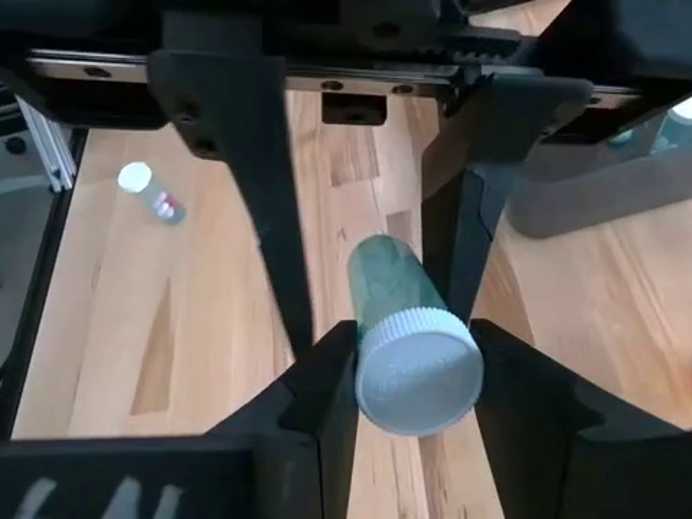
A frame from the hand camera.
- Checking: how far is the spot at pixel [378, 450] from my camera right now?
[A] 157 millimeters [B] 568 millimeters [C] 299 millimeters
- [C] 299 millimeters
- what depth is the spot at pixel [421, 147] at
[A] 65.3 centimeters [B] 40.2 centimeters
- [B] 40.2 centimeters
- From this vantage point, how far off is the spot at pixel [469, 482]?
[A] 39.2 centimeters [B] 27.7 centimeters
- [B] 27.7 centimeters
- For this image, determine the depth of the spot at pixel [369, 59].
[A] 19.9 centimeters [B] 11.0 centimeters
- [B] 11.0 centimeters
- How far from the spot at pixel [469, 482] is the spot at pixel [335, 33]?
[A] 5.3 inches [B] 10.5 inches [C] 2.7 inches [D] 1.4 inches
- [B] 10.5 inches
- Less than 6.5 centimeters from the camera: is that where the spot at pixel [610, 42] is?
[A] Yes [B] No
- [B] No
